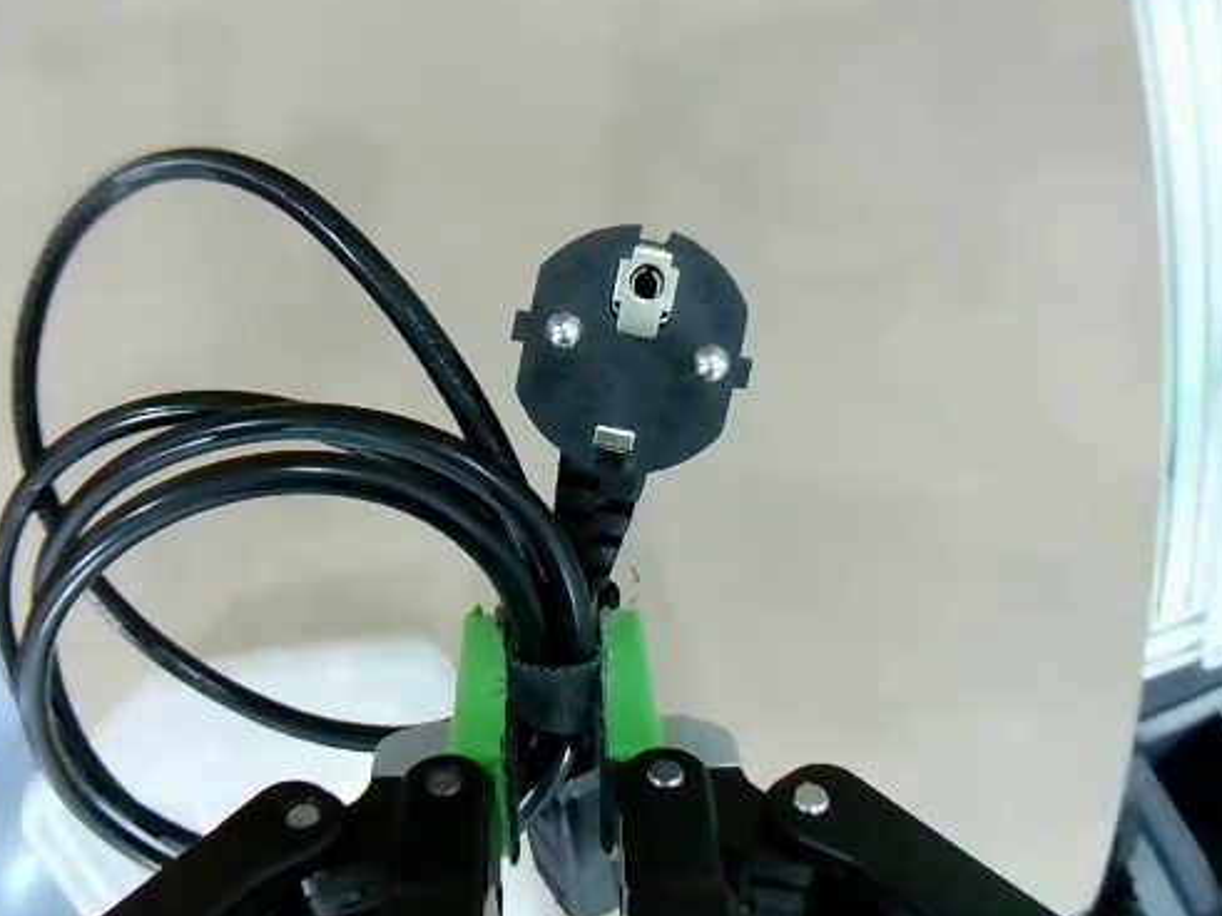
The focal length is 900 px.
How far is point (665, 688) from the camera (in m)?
0.42
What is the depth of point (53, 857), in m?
0.34
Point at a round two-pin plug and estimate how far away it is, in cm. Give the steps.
Position in the image: (628, 339)
Opposite edges: (576, 461), (686, 241)
Size in the image = √((686 - 576)² + (461 - 241)²) = 246 px
Actual size ≈ 3.7 cm
Distance = focal length · actual size / size in the image = 900 · 3.7 / 246 = 13.5 cm
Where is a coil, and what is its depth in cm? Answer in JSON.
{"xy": [299, 476], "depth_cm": 13.7}
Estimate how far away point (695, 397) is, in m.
0.13
